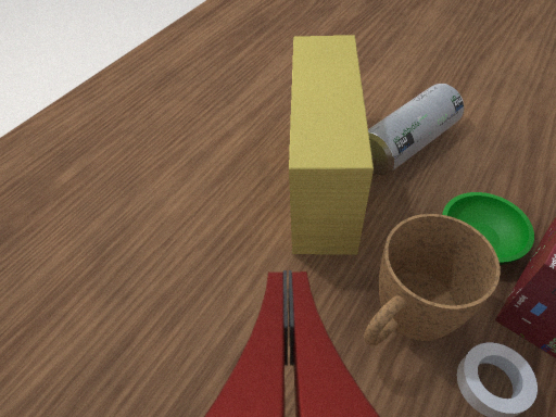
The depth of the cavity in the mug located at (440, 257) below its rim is 7.7 cm.
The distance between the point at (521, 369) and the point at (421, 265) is 11.0 cm.
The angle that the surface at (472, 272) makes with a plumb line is 4 degrees.
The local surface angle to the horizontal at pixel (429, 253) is 83 degrees.
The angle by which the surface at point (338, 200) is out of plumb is 0 degrees.
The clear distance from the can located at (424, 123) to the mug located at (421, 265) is 10.8 cm.
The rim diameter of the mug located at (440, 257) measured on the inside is 7.7 cm.
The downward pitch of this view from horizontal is 51 degrees.
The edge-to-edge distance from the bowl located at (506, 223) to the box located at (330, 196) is 8.0 cm.
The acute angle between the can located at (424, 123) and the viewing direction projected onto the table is 53 degrees.
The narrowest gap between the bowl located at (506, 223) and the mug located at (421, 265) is 2.3 cm.
